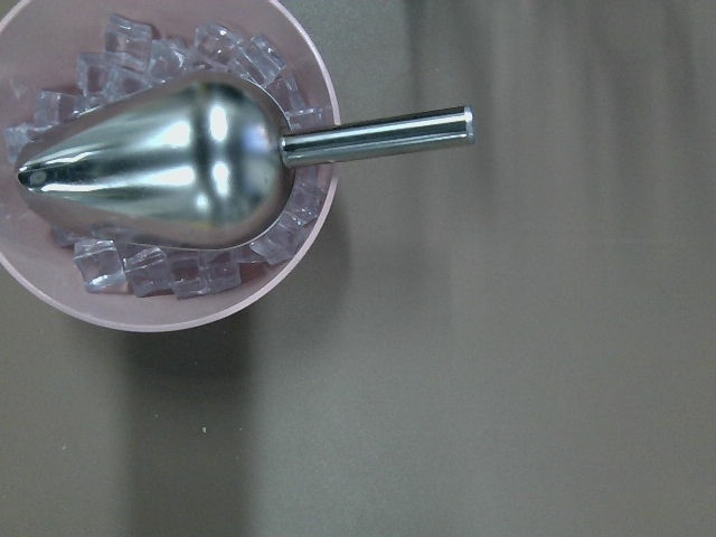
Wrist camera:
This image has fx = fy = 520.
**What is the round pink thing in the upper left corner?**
A bowl or tub

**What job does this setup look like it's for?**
Scooping clear cubes

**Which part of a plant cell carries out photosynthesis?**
The chloroplast

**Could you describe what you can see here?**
A shiny metal scoop lies face down on clear, ice-like cubes in a round pinkish container. The container sits at the upper left of a plain grey-brown surface. The rest of the surface is mostly empty, with some soft shadows across it.

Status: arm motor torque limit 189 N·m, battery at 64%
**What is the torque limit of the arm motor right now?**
The arm motor torque limit is 189 N·m.

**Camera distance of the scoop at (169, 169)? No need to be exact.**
26 cm.

